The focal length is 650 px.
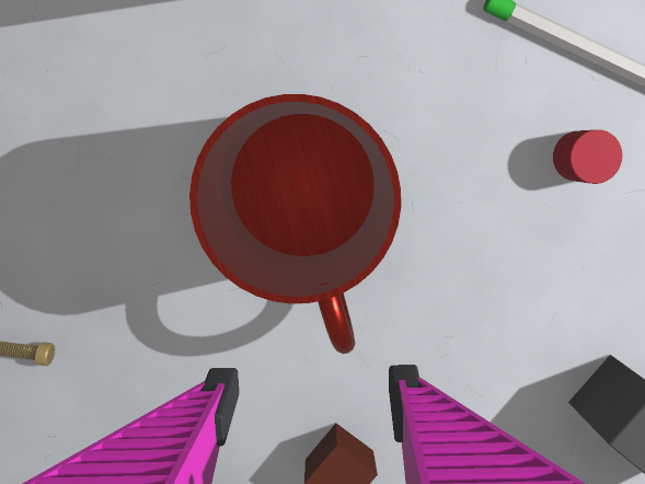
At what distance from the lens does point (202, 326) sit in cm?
36.7

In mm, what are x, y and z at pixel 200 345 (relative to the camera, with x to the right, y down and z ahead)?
(-68, 58, 368)

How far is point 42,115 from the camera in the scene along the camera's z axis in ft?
1.146

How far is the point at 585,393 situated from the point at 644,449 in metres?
0.050

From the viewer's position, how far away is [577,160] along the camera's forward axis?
0.327 meters

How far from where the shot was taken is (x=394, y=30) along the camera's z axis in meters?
0.343

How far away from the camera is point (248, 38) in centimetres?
34.4

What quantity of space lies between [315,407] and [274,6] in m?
0.223

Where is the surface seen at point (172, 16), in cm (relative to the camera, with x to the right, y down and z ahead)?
(-7.8, -11.7, 34.2)

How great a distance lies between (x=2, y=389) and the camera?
0.371m

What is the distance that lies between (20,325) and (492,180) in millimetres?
272

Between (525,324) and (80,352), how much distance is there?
0.823 feet

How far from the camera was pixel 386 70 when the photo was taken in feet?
1.135

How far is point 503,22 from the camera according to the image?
0.342m
